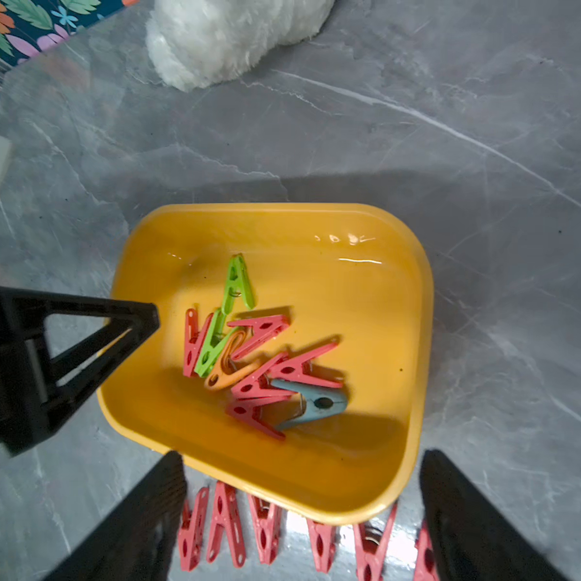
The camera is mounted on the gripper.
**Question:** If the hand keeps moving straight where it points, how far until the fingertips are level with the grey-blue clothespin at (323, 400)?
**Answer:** 0.11 m

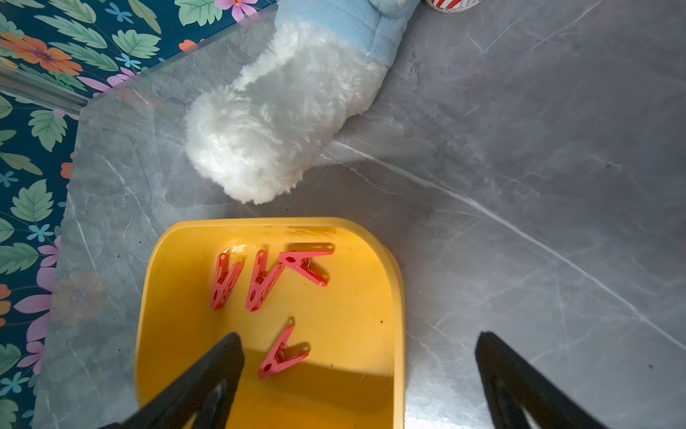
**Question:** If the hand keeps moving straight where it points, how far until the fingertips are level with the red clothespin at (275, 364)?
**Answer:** 0.08 m

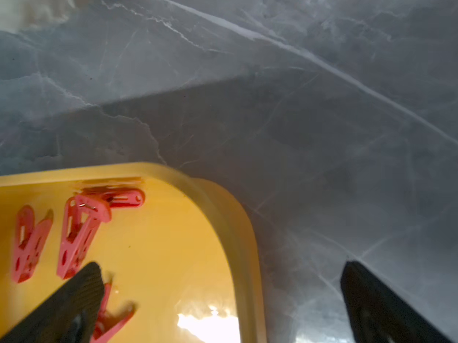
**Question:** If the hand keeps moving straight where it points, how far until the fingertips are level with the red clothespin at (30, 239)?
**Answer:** 0.09 m

